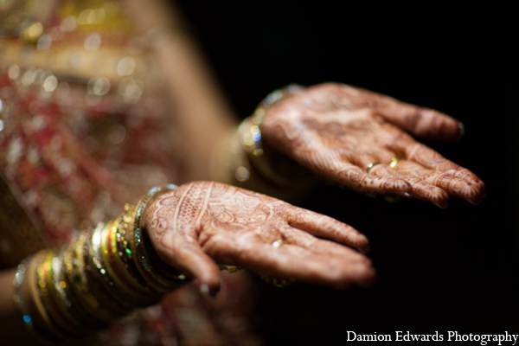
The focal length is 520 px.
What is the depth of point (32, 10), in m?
0.51
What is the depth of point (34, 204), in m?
0.45
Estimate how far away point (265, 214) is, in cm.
33.3
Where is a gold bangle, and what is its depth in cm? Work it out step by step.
Position in the image: (142, 250)
Edges: (142, 198), (157, 291)
Size in the image = √((157 - 142)² + (291 - 198)²) = 94 px
Physical size ≈ 6.3 cm
Depth = focal length · physical size / size in the image = 520 · 6.3 / 94 = 34.9 cm
